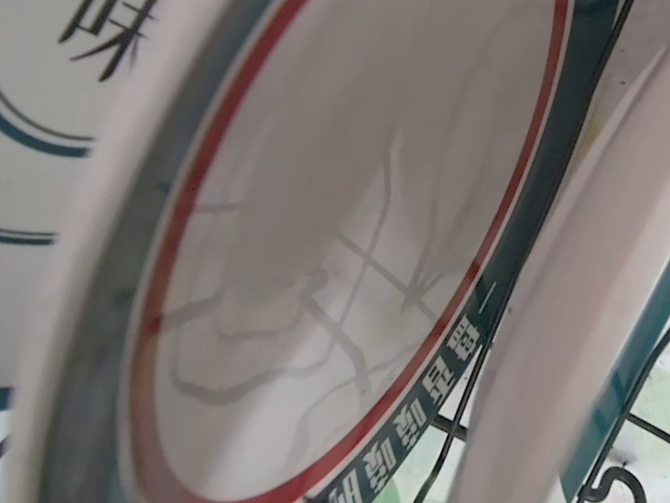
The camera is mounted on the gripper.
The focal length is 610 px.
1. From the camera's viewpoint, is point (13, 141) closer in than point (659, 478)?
yes
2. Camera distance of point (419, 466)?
27.4 cm
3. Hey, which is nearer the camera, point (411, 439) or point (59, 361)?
point (59, 361)
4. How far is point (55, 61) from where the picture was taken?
13.3 cm
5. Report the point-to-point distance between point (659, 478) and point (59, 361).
23.0 cm
